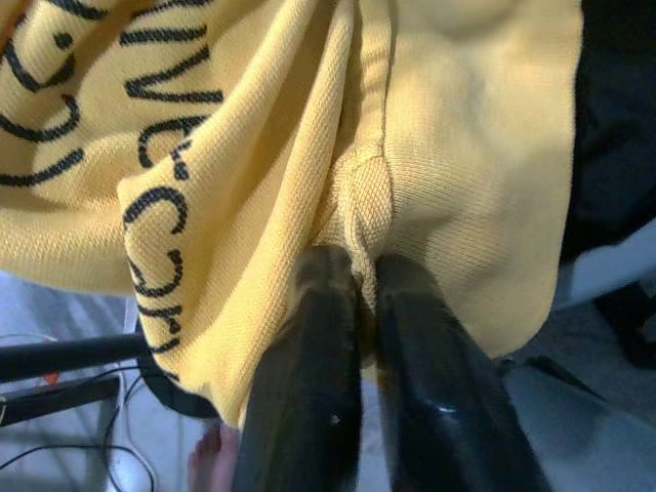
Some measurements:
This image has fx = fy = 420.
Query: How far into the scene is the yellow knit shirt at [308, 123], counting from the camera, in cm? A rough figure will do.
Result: 10
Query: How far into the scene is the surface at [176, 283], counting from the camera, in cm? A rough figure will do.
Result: 11
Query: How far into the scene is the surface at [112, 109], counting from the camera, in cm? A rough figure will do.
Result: 10
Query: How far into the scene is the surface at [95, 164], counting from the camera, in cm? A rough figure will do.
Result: 10
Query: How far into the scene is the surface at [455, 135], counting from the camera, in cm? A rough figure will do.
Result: 10
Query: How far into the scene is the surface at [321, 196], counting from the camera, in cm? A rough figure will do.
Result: 10
